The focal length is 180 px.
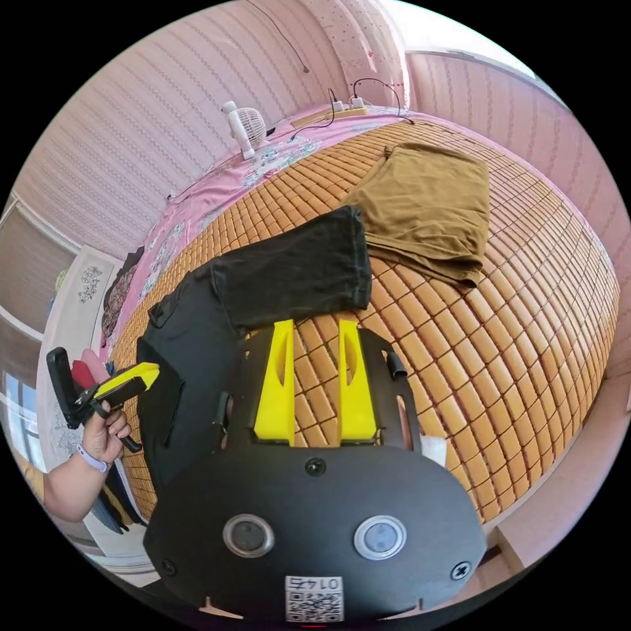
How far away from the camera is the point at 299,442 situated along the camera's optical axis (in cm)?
19.1

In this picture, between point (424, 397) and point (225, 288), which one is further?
point (225, 288)

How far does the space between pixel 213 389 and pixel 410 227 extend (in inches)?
14.98

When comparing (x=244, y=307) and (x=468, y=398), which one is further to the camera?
(x=244, y=307)

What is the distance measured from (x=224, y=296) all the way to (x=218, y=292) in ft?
0.068

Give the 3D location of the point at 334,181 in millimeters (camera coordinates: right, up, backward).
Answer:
(37, 292, -322)

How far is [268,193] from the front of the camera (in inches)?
16.01

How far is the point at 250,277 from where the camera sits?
0.979ft

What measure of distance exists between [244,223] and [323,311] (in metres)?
0.334

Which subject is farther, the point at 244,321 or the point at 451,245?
the point at 244,321

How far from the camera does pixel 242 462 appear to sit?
0.043m

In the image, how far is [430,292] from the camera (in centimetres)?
19.1

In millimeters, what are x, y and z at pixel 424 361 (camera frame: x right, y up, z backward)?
(113, -42, -173)

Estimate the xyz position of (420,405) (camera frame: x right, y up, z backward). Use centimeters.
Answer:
(10.6, -8.7, -16.0)

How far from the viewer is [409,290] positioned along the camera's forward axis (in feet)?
0.660

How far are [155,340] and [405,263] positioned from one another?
1.901 ft

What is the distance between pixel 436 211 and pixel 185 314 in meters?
0.504

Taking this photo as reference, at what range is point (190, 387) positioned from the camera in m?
0.283

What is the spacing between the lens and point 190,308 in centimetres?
34.7

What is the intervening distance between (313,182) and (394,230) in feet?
0.830

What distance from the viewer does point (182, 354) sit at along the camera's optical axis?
319 millimetres
